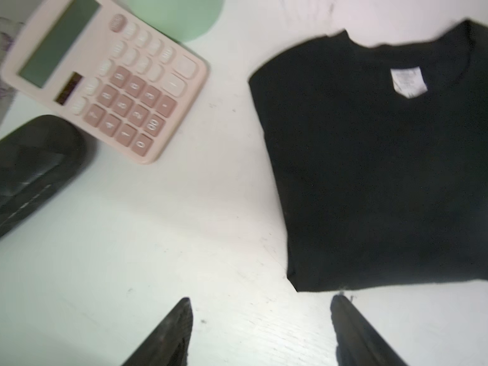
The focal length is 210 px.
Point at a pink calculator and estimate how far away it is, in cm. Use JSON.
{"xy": [119, 80], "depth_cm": 20.7}
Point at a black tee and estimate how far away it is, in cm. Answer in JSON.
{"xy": [397, 172], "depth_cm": 21.3}
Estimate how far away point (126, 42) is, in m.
0.21
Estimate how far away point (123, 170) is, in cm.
22.0
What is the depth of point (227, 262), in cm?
20.8
